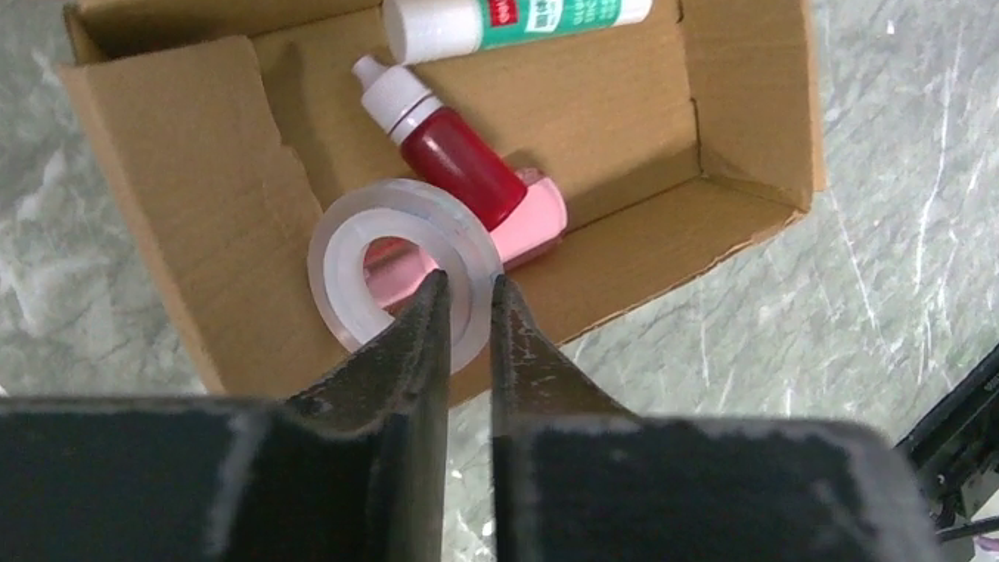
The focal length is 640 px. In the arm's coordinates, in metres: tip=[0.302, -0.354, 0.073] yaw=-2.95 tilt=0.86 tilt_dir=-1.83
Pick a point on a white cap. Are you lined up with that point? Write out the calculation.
White cap: at (397, 101)
Spot straight below the gripper: (402, 247)
Offset right in the picture ≈ -0.008 m
Offset up in the picture ≈ 0.044 m
Picture right, in the arm's axes = (cos(yaw), sin(yaw)) = (cos(-2.95), sin(-2.95)) = (-0.982, -0.190)
Picture up, in the arm's axes = (-sin(yaw), cos(yaw)) = (0.190, -0.982)
Move = offset right × picture right + offset up × picture up = -0.008 × (-0.982, -0.190) + 0.044 × (0.190, -0.982) = (0.016, -0.042) m
Goal = tip + move = (0.302, -0.354) + (0.016, -0.042) = (0.318, -0.396) m
Length of the move = √(0.016² + (-0.042)²) = 0.045 m
Lined up (within 0.02 m)? 0.045 ≥ 0.02, so no
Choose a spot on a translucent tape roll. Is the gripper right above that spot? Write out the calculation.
Translucent tape roll: at (406, 210)
Spot straight below the gripper: (402, 247)
Offset right in the picture ≈ -0.015 m
Offset up in the picture ≈ 0.018 m
Picture right, in the arm's axes = (cos(yaw), sin(yaw)) = (cos(-2.95), sin(-2.95)) = (-0.982, -0.190)
Picture up, in the arm's axes = (-sin(yaw), cos(yaw)) = (0.190, -0.982)
Move = offset right × picture right + offset up × picture up = -0.015 × (-0.982, -0.190) + 0.018 × (0.190, -0.982) = (0.018, -0.015) m
Goal = tip + move = (0.302, -0.354) + (0.018, -0.015) = (0.320, -0.369) m
Length of the move = √(0.018² + (-0.015)²) = 0.023 m
Lined up (within 0.02 m)? 0.023 ≥ 0.02, so no
